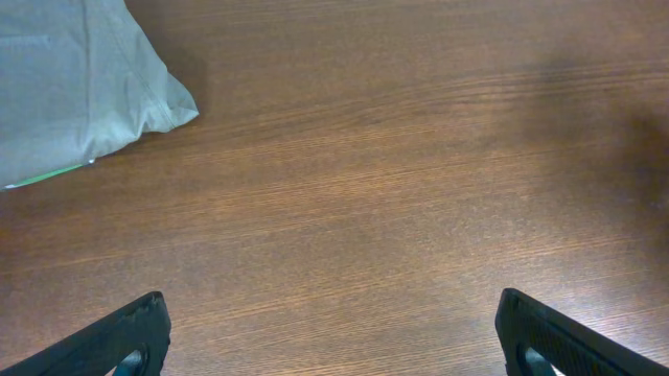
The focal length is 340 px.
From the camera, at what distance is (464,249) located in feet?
1.048

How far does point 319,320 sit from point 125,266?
0.184 meters

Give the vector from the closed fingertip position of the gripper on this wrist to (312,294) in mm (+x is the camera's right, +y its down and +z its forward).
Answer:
(-20, 60, 208)

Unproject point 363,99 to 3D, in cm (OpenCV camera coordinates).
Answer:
(3.1, -10.0, 38.2)

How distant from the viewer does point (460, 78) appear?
0.395m

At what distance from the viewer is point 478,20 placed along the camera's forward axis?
43.0 cm

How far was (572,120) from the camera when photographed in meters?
0.374

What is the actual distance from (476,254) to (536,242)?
0.062m

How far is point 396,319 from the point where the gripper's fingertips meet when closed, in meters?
0.223

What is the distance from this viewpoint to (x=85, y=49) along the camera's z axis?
1.099ft

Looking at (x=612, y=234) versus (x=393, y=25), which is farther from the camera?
(x=393, y=25)

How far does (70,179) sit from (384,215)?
0.320 meters

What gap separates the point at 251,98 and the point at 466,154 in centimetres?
24.3

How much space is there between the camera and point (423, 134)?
0.366 meters

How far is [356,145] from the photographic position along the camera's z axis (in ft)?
1.180

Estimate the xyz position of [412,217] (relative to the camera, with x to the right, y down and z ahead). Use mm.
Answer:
(74, 28, 330)

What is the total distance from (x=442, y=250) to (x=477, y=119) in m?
0.155

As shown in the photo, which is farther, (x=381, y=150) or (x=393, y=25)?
(x=393, y=25)

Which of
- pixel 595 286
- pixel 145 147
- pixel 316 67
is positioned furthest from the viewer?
pixel 316 67

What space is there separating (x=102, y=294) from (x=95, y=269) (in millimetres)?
24

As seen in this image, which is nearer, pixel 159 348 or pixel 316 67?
pixel 159 348

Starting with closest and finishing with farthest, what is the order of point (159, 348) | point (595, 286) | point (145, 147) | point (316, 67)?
1. point (159, 348)
2. point (595, 286)
3. point (145, 147)
4. point (316, 67)

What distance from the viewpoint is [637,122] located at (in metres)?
0.374

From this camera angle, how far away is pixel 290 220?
0.328m

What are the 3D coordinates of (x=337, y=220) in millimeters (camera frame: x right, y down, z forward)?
(1, 31, 328)

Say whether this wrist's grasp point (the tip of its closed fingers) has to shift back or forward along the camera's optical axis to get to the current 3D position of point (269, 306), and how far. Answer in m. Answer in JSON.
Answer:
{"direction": "forward", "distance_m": 0.203}

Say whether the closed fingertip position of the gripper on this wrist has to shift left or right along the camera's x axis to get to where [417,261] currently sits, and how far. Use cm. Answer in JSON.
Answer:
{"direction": "right", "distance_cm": 7.7}
